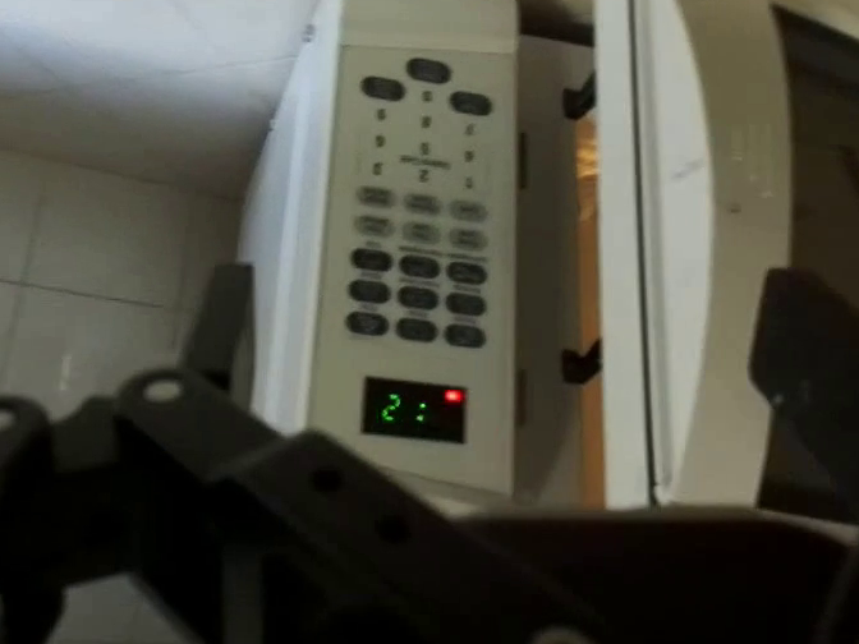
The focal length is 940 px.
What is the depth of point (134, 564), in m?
0.12
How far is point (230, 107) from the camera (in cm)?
56.5
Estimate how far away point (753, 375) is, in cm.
16.1
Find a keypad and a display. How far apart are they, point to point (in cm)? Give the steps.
Keypad: pixel (416, 295), depth ≈ 36.1 cm
Display: pixel (410, 410), depth ≈ 34.5 cm
Offset across the image ≈ 4.1 cm
Depth offset = 36.1 - 34.5 = 1.6 cm
Total distance = sqrt(offset across the image^2 + depth offset^2) = sqrt(4.1^2 + 1.6^2) = 4.4 cm
